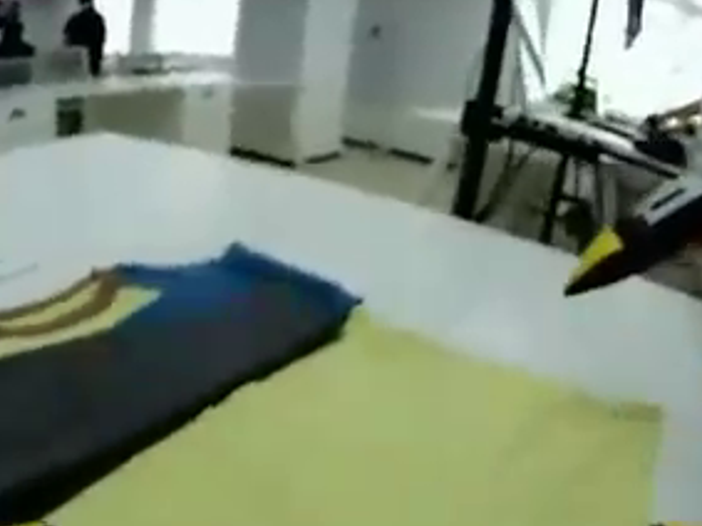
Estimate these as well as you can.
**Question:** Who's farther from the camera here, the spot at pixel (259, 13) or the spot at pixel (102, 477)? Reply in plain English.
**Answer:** The spot at pixel (259, 13) lies farther out.

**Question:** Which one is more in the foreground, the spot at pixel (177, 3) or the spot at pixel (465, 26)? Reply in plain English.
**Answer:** The closer one is the spot at pixel (465, 26).

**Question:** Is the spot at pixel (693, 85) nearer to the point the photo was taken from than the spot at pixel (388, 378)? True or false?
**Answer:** false

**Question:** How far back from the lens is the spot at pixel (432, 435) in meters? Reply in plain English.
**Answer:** Depth: 0.28m.

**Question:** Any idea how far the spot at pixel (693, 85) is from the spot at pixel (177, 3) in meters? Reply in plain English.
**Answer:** Around 5.19m, point to point.

